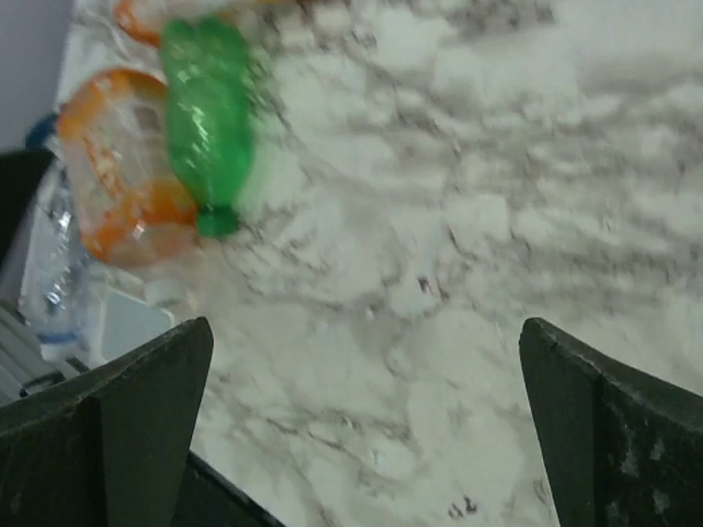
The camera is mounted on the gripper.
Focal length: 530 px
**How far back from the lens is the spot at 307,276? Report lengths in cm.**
38.9 cm

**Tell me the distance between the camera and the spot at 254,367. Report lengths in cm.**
41.8 cm

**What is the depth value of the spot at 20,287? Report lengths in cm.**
69.6 cm

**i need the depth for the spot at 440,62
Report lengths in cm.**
32.9 cm

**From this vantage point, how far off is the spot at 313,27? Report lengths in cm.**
39.2 cm

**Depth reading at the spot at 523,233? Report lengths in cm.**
29.5 cm

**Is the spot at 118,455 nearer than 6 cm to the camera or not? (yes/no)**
No

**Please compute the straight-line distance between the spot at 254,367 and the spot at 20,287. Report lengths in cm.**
44.9 cm

